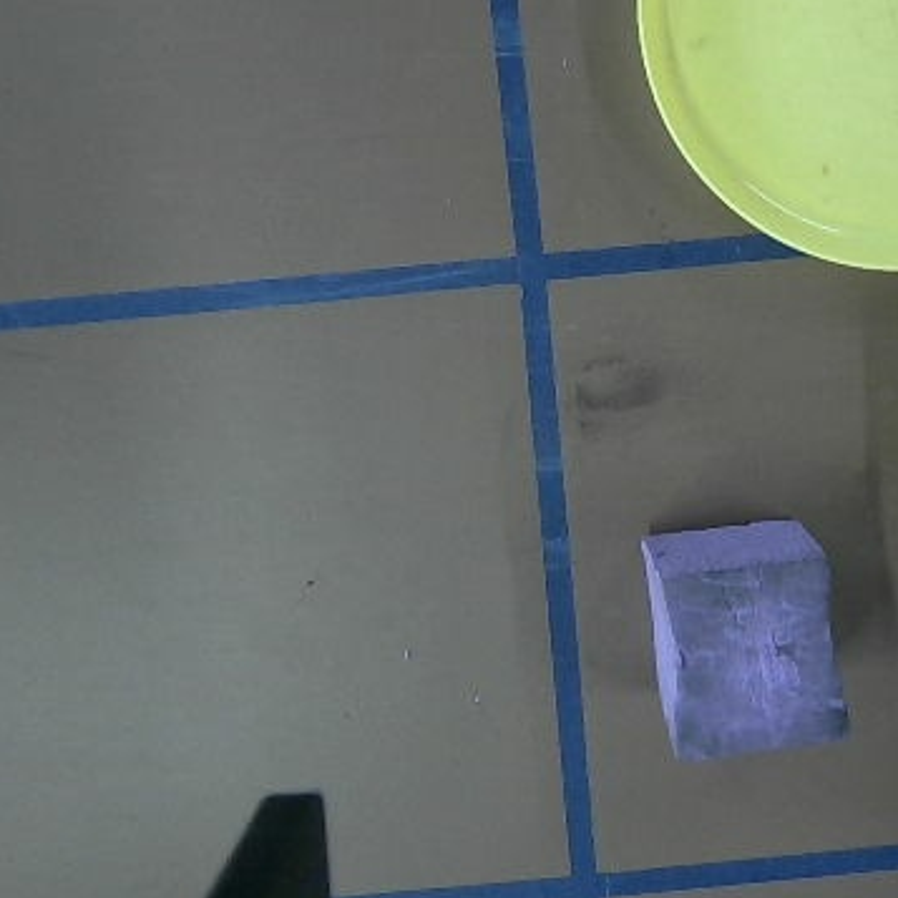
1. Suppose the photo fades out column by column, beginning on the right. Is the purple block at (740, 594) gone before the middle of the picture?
yes
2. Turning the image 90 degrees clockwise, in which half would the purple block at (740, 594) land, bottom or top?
bottom
